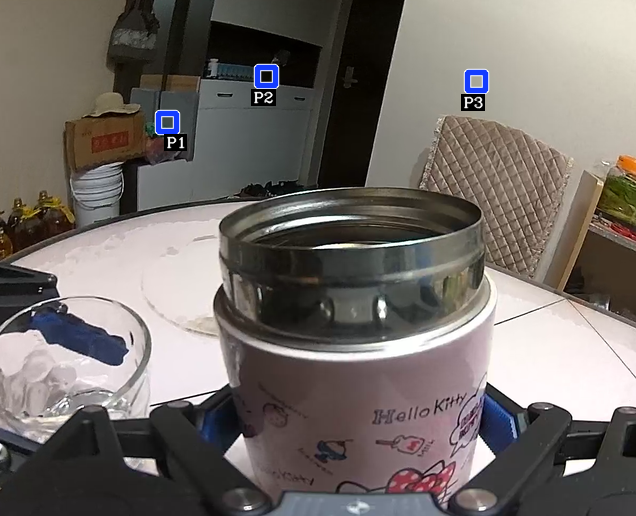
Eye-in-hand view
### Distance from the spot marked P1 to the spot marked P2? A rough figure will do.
0.9 meters.

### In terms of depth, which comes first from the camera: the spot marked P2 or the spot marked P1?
The spot marked P1.

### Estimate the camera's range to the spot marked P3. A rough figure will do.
1.1 meters.

